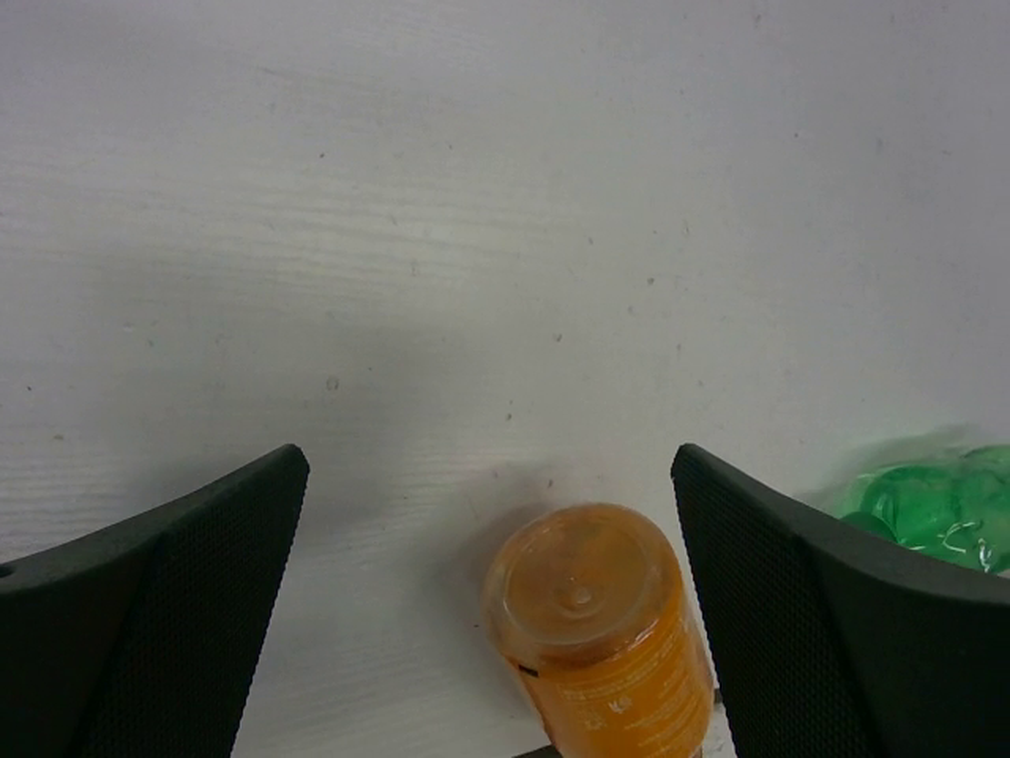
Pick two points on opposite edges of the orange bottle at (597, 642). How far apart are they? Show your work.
Physical span: about 5.4 cm
Opposite edges: (513, 668), (690, 614)
Apparent span = sqrt((690 - 513)^2 + (668 - 614)^2) = 185 px
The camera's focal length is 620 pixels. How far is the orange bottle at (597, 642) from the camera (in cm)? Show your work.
Depth = focal length * physical span / apparent span = 620 * 5.4 / 185 = 18.1 cm
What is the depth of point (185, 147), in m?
0.17
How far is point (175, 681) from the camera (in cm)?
9.6
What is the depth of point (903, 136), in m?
0.32
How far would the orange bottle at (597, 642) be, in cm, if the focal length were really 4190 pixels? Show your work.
Depth = focal length * physical span / apparent span = 4190 * 5.4 / 185 = 122.3 cm
